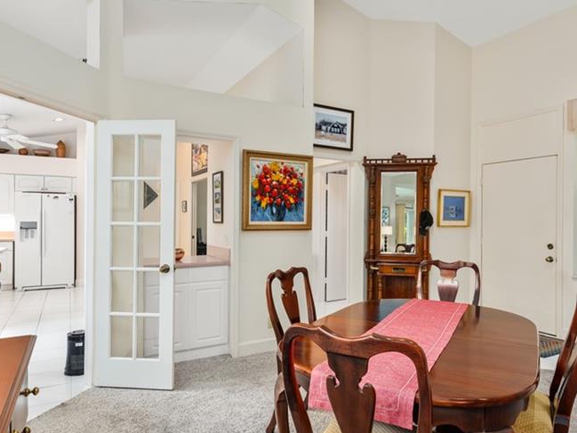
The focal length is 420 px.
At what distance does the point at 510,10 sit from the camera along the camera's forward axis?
14.3 ft

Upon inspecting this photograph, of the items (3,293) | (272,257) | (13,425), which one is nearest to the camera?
(13,425)

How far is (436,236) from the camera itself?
469 centimetres

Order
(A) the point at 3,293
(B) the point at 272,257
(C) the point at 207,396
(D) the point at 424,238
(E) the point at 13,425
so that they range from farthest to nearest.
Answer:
(A) the point at 3,293, (D) the point at 424,238, (B) the point at 272,257, (C) the point at 207,396, (E) the point at 13,425

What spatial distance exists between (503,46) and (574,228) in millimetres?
2158

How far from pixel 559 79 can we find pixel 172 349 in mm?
4410

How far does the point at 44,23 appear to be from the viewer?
137 inches

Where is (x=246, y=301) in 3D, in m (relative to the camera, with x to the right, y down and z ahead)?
(-0.37, 0.76, 3.71)

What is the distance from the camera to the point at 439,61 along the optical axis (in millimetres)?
4722

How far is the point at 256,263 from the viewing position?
374 cm

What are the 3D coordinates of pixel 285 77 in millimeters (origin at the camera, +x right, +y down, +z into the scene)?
(-26, -1403, 4257)

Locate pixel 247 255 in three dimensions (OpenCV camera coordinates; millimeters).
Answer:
(-359, 346, 3692)

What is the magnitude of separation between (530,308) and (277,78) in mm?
3619

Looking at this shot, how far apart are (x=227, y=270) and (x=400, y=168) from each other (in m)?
2.26

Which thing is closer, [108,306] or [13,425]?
[13,425]

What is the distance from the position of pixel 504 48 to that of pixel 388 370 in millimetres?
4571

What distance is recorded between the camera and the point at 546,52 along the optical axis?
14.2 feet

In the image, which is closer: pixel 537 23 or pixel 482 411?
pixel 482 411

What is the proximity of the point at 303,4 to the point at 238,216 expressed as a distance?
2030 millimetres

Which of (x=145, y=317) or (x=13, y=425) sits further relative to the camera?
(x=145, y=317)

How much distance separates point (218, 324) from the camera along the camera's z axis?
12.1ft

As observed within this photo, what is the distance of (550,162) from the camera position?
4.28m

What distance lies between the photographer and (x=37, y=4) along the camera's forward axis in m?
3.12
